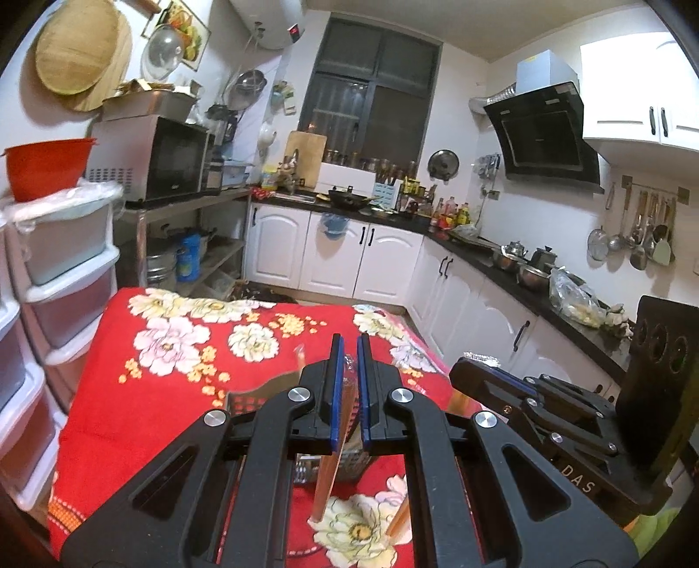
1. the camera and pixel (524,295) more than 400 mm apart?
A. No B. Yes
B. Yes
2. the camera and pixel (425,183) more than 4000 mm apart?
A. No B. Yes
A. No
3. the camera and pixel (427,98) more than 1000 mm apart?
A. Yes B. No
A. Yes
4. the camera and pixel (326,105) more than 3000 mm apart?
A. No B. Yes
A. No
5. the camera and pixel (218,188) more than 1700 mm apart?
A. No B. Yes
A. No
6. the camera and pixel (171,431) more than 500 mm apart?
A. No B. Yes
A. No
